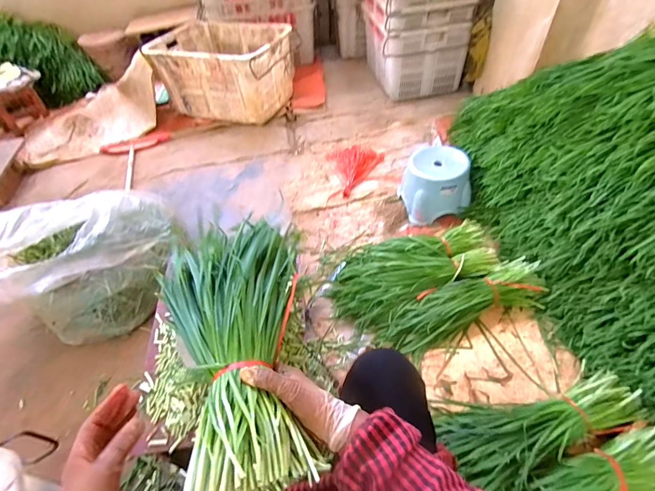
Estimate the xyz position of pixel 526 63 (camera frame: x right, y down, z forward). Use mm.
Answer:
(766, -701, 1328)

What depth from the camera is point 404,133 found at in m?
1.565

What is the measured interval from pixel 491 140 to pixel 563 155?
0.984 feet

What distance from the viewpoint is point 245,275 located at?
0.502 metres

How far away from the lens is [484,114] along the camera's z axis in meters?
1.154

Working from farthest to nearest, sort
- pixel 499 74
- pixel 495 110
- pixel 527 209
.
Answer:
pixel 499 74
pixel 495 110
pixel 527 209

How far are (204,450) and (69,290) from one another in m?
0.840

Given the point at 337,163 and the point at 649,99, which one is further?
the point at 337,163

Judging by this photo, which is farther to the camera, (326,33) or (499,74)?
(326,33)

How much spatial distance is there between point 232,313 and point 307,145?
1.283 m

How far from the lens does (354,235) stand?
48.26 inches

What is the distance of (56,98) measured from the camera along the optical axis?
1.896 m

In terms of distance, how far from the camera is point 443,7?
1414 millimetres

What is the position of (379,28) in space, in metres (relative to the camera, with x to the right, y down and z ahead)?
(0.241, -1.006, 1.597)

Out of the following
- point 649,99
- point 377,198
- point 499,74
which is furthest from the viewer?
point 499,74

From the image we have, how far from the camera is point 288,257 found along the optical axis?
549mm

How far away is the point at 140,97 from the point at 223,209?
87.4cm

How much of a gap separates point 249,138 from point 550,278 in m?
1.355

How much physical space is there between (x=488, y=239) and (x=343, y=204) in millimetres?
527

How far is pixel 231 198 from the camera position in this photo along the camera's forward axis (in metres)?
1.387

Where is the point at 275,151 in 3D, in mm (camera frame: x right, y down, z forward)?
(-240, -432, 1590)

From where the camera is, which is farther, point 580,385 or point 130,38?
point 130,38

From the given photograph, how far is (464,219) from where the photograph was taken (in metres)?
1.178
